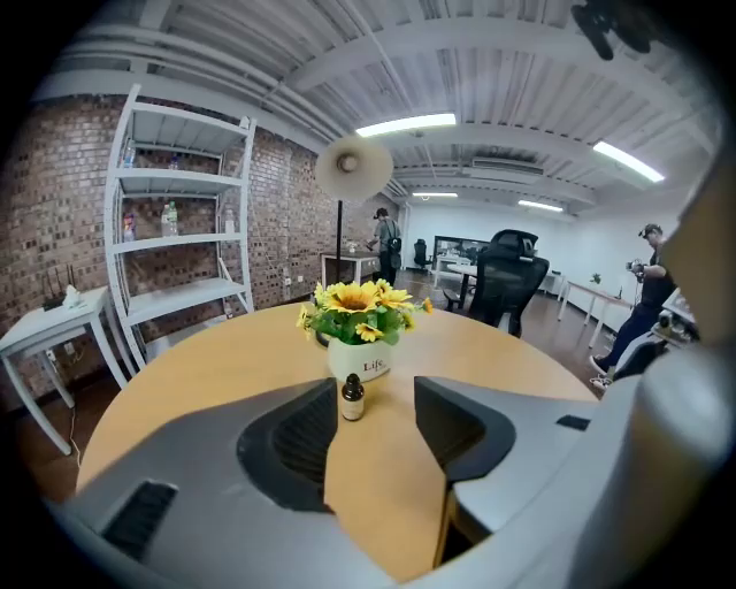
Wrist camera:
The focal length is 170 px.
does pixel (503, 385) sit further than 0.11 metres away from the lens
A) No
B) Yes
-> B
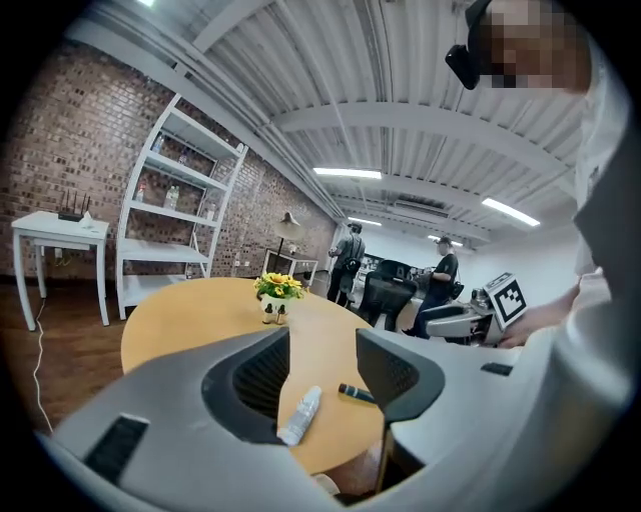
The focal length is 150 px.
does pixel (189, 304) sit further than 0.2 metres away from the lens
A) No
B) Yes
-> B
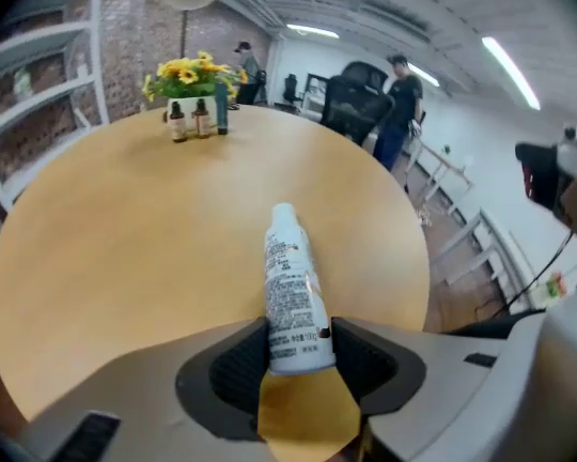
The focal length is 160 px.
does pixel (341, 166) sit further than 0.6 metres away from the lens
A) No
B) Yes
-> A
